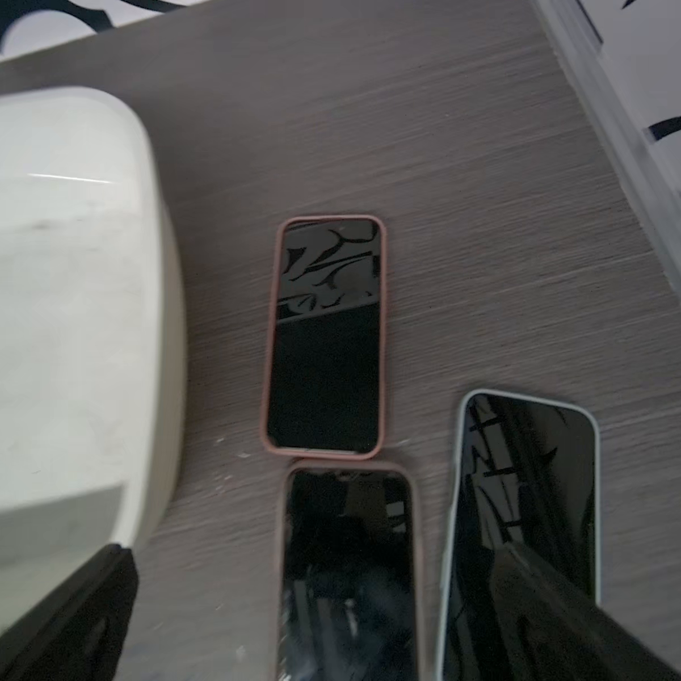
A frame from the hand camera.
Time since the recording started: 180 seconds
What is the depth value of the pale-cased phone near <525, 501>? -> 210 mm
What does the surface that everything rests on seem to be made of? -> Wood or a wood-look material.
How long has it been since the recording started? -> It has been 180 seconds since the recording started.
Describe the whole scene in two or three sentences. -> Three phones with dark screens lie face up on a grey-brown surface, two with pinkish cases and one with a pale bluish case. A white container with rounded corners is on the left, and black-and-white patterned areas show at the top corners. Dark gripper fingers reach in at the bottom corners.
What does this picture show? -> It shows three phones lying on a grey-brown surface beside a white container, with dark gripper fingers at the bottom corners.
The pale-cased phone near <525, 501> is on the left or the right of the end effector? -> right
